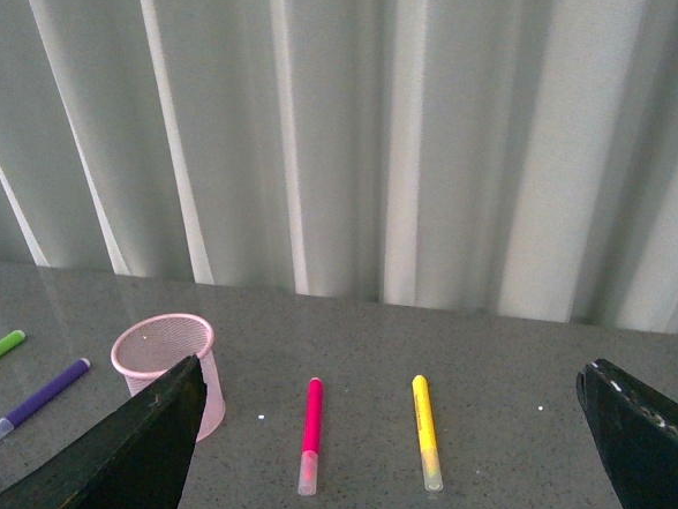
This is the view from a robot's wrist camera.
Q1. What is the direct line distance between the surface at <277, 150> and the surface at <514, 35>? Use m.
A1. Approximately 0.311 metres

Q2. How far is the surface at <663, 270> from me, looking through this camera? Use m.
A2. Approximately 0.562 metres

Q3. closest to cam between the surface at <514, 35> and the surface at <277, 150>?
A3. The surface at <514, 35>

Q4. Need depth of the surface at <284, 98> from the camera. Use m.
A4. Approximately 0.551 metres

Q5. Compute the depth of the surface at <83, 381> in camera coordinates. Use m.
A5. Approximately 0.527 metres

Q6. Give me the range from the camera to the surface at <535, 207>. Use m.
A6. Approximately 0.556 metres

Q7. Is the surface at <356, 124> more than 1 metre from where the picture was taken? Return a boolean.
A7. False

